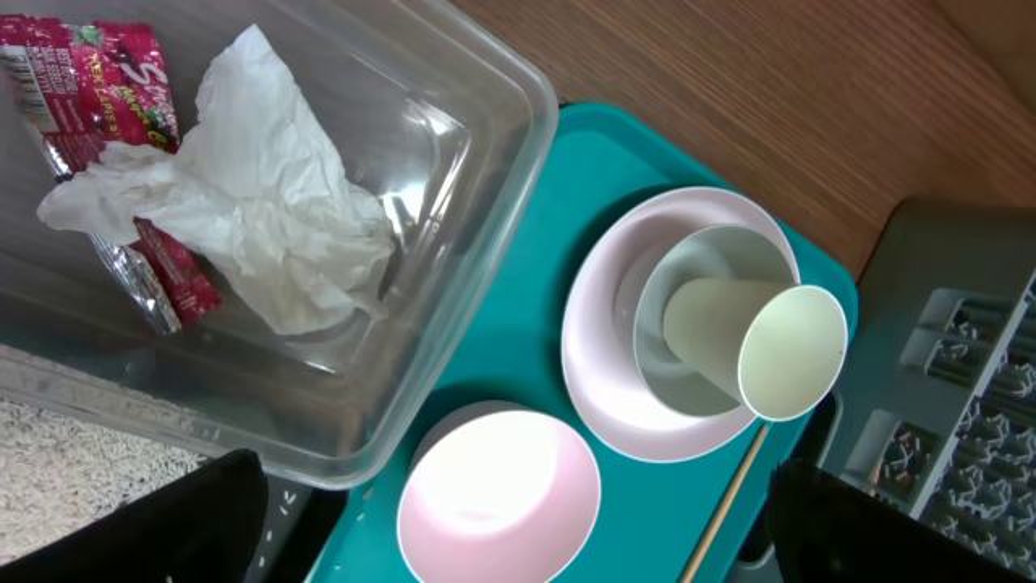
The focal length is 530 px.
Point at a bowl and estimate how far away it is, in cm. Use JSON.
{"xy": [502, 491], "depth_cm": 33.6}
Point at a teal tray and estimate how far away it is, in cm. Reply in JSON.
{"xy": [612, 162], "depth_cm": 33.2}
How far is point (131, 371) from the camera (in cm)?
23.7
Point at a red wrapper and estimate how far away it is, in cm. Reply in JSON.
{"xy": [84, 70], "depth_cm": 21.5}
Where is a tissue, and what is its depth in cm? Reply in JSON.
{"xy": [253, 196], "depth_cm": 23.9}
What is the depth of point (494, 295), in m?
0.32
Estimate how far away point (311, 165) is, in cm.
25.2
